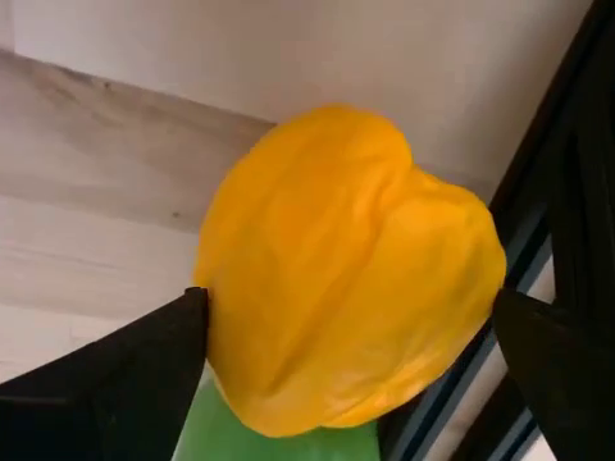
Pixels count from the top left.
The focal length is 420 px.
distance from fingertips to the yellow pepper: 2 centimeters
